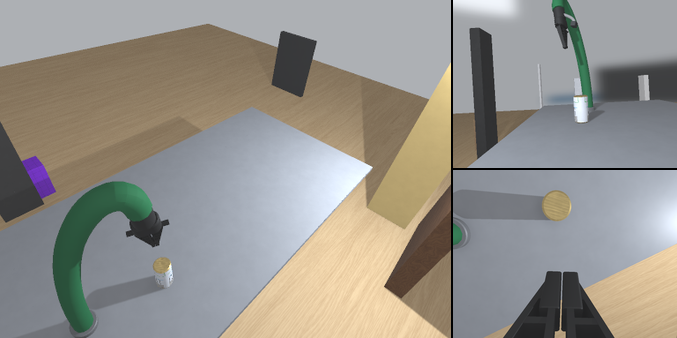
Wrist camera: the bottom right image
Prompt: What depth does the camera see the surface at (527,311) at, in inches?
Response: Approximately 2.6 inches

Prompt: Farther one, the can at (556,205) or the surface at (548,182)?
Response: The surface at (548,182)

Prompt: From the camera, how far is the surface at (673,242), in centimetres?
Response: Approximately 50.6 centimetres

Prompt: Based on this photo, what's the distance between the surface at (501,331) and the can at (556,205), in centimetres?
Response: Approximately 136.1 centimetres

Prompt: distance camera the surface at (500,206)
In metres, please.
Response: Approximately 0.410 metres

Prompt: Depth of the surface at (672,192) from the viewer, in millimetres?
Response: Approximately 461 millimetres

